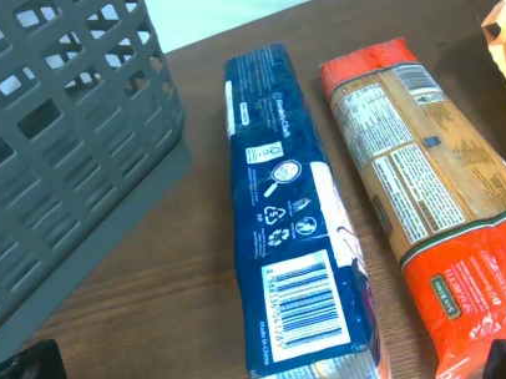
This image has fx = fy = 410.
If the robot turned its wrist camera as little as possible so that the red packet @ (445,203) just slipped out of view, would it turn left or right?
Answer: left
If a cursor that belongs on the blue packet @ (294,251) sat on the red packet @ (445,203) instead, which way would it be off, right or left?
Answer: right
